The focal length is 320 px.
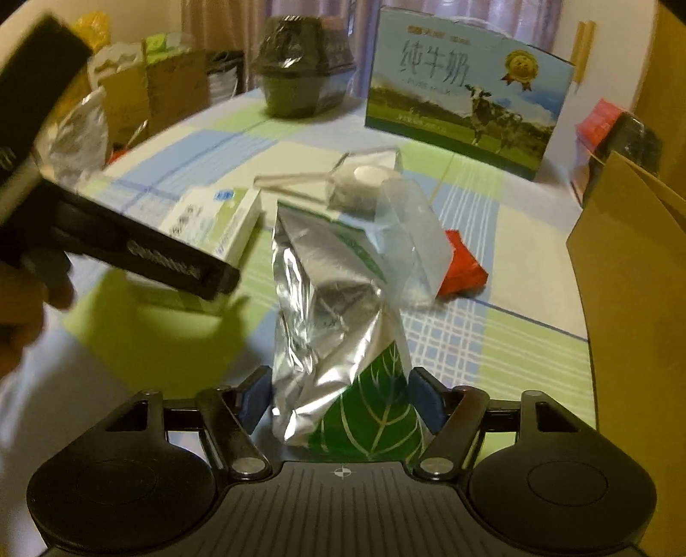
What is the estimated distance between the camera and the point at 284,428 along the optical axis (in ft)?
0.364

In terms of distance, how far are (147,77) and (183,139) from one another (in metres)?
0.697

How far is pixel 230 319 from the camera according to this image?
203 mm

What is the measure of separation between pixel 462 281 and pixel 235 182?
0.810 ft

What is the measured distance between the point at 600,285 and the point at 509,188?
0.205m

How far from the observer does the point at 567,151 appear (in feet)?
1.644

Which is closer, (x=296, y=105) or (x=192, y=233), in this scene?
(x=192, y=233)

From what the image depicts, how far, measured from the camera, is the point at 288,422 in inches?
4.38

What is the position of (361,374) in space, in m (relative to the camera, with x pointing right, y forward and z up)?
(0.007, 0.113, -0.028)

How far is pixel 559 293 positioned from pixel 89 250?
13.23 inches

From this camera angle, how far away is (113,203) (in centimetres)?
28.3

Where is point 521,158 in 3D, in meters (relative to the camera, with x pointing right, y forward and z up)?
(0.259, 0.381, 0.199)

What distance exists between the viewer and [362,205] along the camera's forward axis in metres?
0.277

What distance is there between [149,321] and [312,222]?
138 mm

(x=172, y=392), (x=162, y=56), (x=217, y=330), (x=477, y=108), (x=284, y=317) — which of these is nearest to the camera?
(x=284, y=317)

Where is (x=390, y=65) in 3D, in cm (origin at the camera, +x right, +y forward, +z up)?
(6.8, 35.9, 32.1)

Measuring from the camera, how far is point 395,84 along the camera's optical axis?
0.378 meters

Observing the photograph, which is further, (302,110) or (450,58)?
(302,110)

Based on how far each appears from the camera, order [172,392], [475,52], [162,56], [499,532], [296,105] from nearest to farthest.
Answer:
[499,532], [172,392], [475,52], [296,105], [162,56]

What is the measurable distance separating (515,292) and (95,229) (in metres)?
0.284

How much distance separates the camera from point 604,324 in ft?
0.639

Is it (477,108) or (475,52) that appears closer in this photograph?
(475,52)

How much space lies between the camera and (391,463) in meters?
0.059
